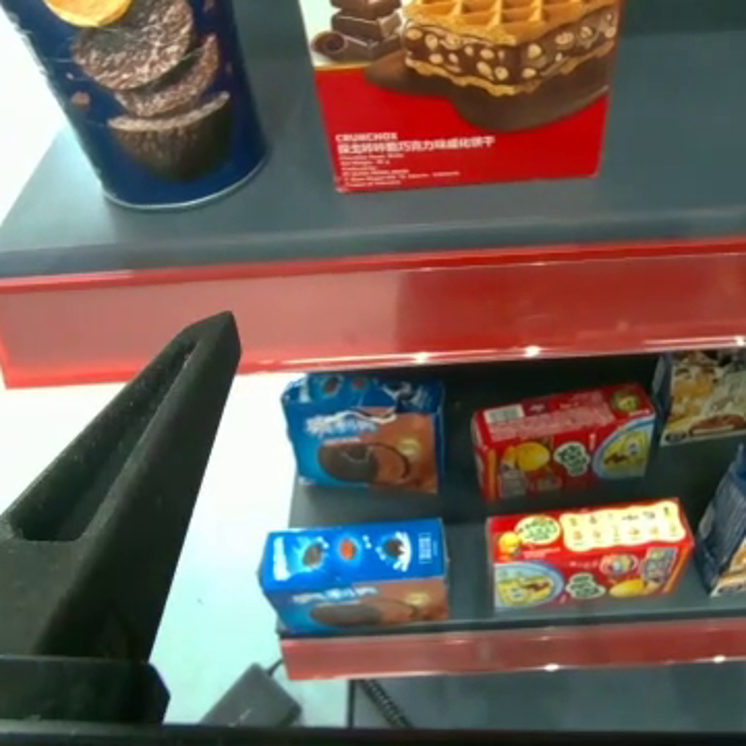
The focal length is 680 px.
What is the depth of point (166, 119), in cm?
22.9
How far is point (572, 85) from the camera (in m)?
0.22
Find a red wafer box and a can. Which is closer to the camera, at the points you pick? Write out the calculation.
Red wafer box: at (564, 442), depth ≈ 57.5 cm
Can: at (141, 63), depth ≈ 21.4 cm
Compare the depths: 21.4 < 57.5
Answer: can
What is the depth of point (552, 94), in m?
0.23
